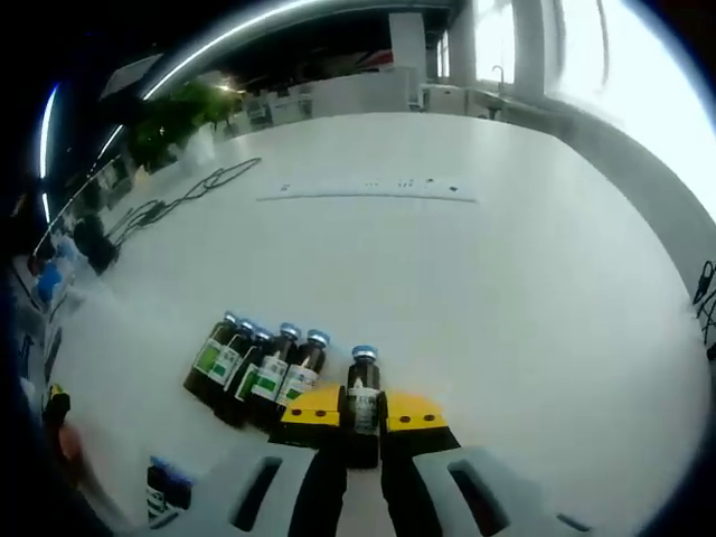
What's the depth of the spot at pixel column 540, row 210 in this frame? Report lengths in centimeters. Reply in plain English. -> It's 23.4 centimeters away.
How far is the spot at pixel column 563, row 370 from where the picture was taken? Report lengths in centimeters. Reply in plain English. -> Its depth is about 11.4 centimeters.
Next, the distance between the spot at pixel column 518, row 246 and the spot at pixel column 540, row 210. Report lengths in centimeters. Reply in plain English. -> My estimate is 9.7 centimeters.
